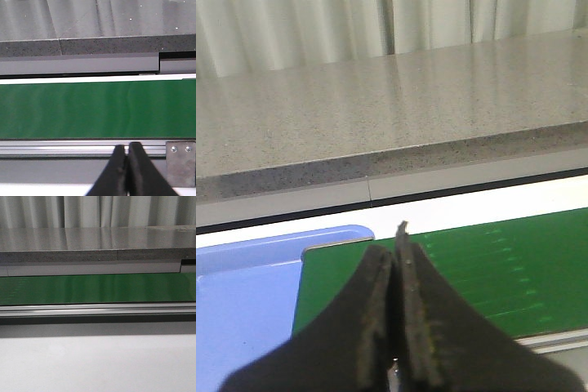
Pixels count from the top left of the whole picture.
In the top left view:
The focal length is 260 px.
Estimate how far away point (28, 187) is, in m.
0.340
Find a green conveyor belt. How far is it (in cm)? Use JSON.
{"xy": [96, 111], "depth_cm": 35.3}
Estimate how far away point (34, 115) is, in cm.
35.6
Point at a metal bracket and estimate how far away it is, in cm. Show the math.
Pixel: (180, 162)
Endpoints: (166, 164), (195, 164)
Size in the image = 195 − 166 = 29 px
Real size ≈ 3.3 cm
Depth = focal length × real size / size in the image = 260 × 3.3 / 29 = 29.6 cm
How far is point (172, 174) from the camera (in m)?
0.308
